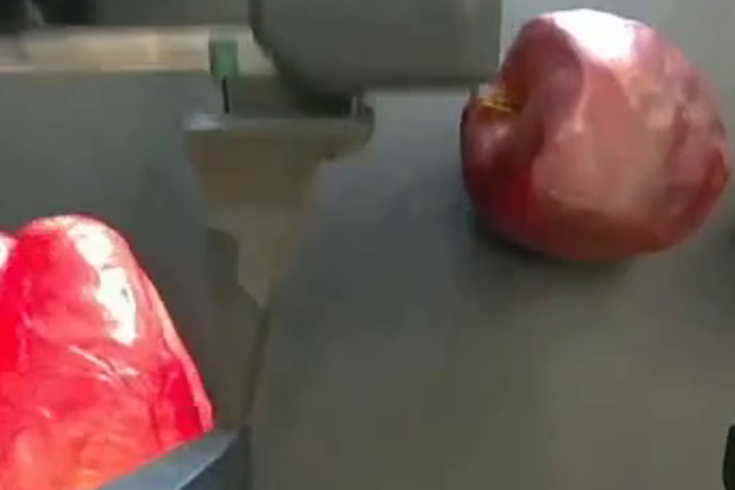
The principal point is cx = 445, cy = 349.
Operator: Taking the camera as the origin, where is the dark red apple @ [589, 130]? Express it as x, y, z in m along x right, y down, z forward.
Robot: (0.038, -0.058, 0.184)
